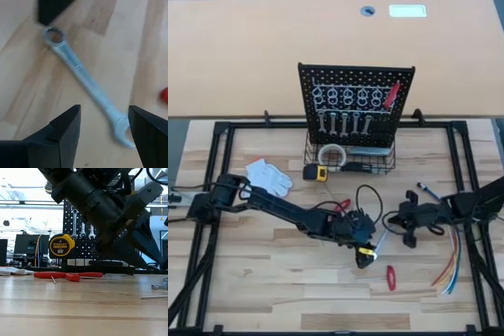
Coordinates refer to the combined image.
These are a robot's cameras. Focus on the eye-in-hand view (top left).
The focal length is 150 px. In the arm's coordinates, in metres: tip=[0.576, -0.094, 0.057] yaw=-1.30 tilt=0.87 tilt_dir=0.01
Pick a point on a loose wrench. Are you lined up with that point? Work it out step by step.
Loose wrench: pixel (88, 86)
Spot straight below the gripper: (89, 123)
Error right in the image ~ -0.002 m
Error up in the image ~ 0.036 m
Image right, in the arm's axes = (cos(yaw), sin(yaw)) = (cos(-1.30), sin(-1.30)) = (0.267, -0.964)
Image up, in the arm's axes = (-sin(yaw), cos(yaw)) = (0.964, 0.267)
Move = error right * image right + error up * image up = -0.002 * (0.267, -0.964) + 0.036 * (0.964, 0.267) = (0.034, 0.012) m
Goal = tip + move = (0.576, -0.094) + (0.034, 0.012) = (0.610, -0.082) m
Distance to move = sqrt(0.034**2 + 0.012**2) = 0.036 m
Lined up (within 0.02 m)? 0.036 >= 0.02, so no
